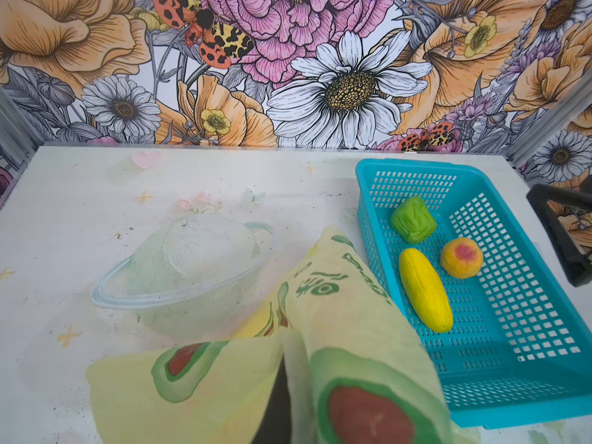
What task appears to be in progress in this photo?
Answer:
The task appears to involve handling a pale yellow, avocado-patterned cloth or bag.
how far away is pixel (488, 426) from the camera in this shot
Give it in inches. A rough figure will do. Write numbers in words.
Answer:
ten inches
What depth would a depth sensor at the camera report for the basket seen at (531, 403)? Give it in inches. A rough figure will do. Write numbers in words.
Answer:
ten inches
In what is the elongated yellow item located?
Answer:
The elongated yellow item is located in the teal perforated basket.
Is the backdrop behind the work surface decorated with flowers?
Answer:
Yes, the backdrop is decorated with flowers.
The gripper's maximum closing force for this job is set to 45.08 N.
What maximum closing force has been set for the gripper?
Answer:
The maximum closing force has been set to 45.08 N.
Estimate depth: pixel (506, 317). Give it in inches. A rough figure will do. Write numbers in words.
Answer:
sixteen inches
